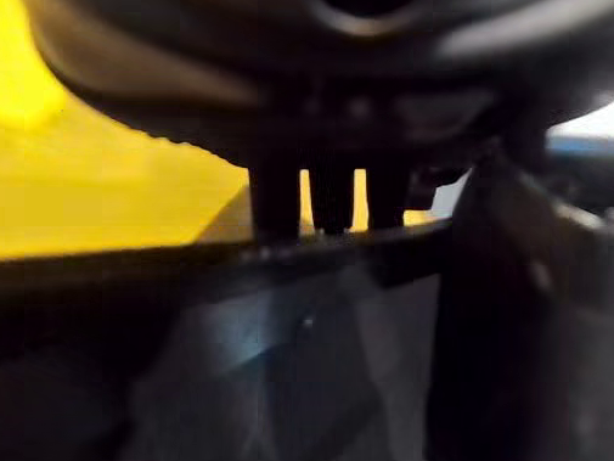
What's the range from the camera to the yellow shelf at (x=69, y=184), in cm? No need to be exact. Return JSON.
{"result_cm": 10}
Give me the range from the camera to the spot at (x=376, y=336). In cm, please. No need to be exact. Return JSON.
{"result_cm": 7}
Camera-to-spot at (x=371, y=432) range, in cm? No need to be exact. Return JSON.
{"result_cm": 7}
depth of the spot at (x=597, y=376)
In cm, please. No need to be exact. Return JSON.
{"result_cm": 4}
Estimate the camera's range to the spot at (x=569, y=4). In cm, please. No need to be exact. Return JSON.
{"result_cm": 4}
